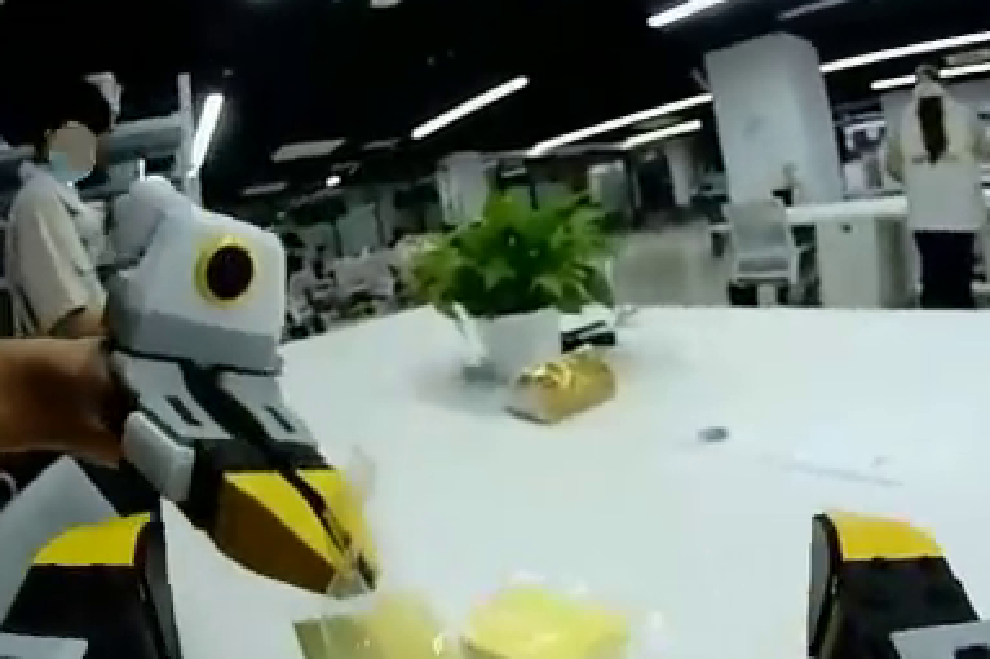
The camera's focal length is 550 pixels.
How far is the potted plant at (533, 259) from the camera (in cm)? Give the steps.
Actual size: about 30.7 cm
Edge pixels: (473, 319), (590, 205)
Size in pixels = sqrt((590 - 473)^2 + (319 - 205)^2) = 163 px
Distance = focal length * actual size / size in pixels = 550 * 30.7 / 163 = 103.6 cm
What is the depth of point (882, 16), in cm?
420.9
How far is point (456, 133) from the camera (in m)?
5.886
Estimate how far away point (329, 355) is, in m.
1.678
